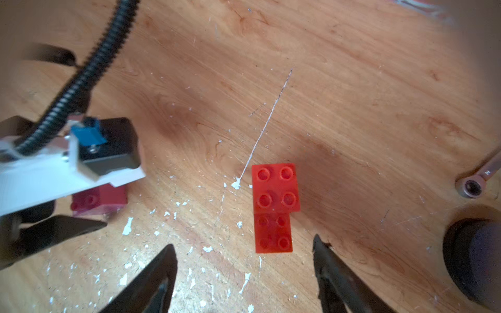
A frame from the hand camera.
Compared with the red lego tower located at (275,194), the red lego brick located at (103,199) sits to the left in the photo.
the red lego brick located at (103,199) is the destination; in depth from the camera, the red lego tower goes farther
